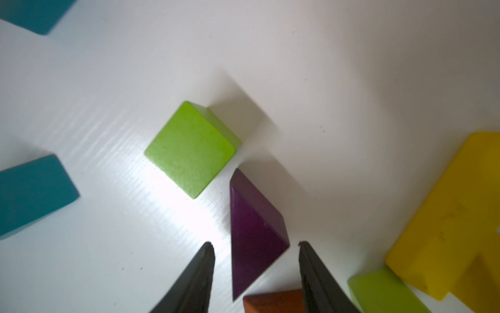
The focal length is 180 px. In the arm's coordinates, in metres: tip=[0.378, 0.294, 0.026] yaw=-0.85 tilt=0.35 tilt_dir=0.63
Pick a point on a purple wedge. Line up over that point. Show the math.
Purple wedge: at (254, 232)
Spot straight below the gripper: (255, 253)
Error right in the image ≈ 0.000 m
Error up in the image ≈ 0.016 m
Image right, in the arm's axes = (cos(yaw), sin(yaw)) = (cos(-0.85), sin(-0.85)) = (0.660, -0.751)
Image up, in the arm's axes = (-sin(yaw), cos(yaw)) = (0.751, 0.660)
Move = error right · image right + error up · image up = 0.000 · (0.660, -0.751) + 0.016 · (0.751, 0.660) = (0.012, 0.011) m
Target = tip + move = (0.378, 0.294) + (0.012, 0.011) = (0.390, 0.305) m
Distance to move = √(0.012² + 0.011²) = 0.016 m
Lined up before the move (within 0.02 m)? 0.016 < 0.02, so yes
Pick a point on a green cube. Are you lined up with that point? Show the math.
Green cube: at (189, 149)
Spot straight below the gripper: (255, 253)
Error right in the image ≈ -0.029 m
Error up in the image ≈ 0.053 m
Image right, in the arm's axes = (cos(yaw), sin(yaw)) = (cos(-0.85), sin(-0.85)) = (0.660, -0.751)
Image up, in the arm's axes = (-sin(yaw), cos(yaw)) = (0.751, 0.660)
Move = error right · image right + error up · image up = -0.029 · (0.660, -0.751) + 0.053 · (0.751, 0.660) = (0.021, 0.057) m
Target = tip + move = (0.378, 0.294) + (0.021, 0.057) = (0.399, 0.351) m
Distance to move = √(0.021² + 0.057²) = 0.061 m
Lined up (within 0.02 m)? 0.061 ≥ 0.02, so no
